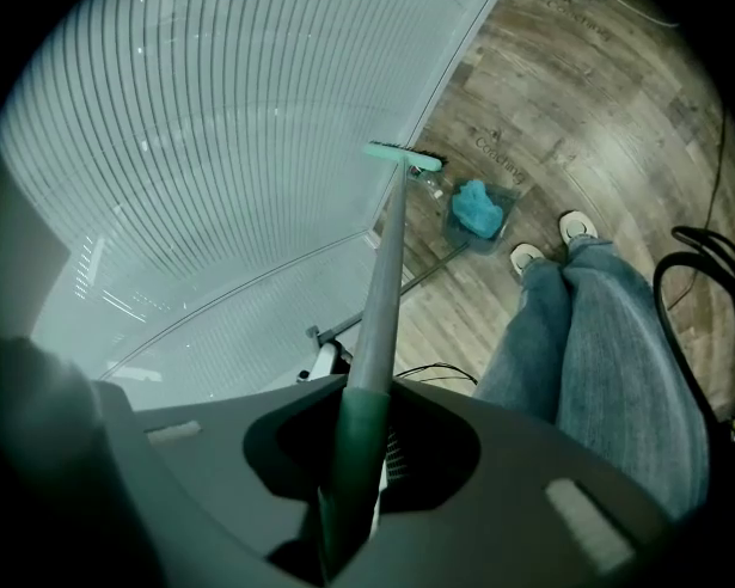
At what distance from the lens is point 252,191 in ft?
1.39

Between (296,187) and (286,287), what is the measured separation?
0.43m

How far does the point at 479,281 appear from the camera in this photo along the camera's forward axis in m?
0.72

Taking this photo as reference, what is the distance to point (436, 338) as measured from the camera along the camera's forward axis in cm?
111.5

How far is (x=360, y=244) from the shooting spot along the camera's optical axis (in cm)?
101.8

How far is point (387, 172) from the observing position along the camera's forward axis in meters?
0.73

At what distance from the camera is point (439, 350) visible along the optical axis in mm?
1148

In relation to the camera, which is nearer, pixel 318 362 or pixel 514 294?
pixel 318 362

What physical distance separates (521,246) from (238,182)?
2.933 ft

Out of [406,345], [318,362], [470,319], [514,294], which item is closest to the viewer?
[318,362]

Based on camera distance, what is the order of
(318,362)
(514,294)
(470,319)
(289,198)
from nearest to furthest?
(318,362) < (289,198) < (514,294) < (470,319)

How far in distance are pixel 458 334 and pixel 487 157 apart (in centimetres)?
86.4

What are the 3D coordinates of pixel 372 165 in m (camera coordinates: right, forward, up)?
(0.019, 0.643, 0.525)

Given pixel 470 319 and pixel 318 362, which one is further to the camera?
pixel 470 319

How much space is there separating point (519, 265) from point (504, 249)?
0.292 ft

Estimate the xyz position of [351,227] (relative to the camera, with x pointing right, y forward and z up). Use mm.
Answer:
(-86, 954, 365)

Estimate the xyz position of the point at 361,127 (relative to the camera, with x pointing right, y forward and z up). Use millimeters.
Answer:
(-21, 455, 536)

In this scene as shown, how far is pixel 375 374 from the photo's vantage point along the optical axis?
8.8cm

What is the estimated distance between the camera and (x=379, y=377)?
0.09m

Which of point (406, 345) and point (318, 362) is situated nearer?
point (318, 362)

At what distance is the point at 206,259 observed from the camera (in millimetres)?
478

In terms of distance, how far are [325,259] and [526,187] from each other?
893 mm

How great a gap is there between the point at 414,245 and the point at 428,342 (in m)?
0.68
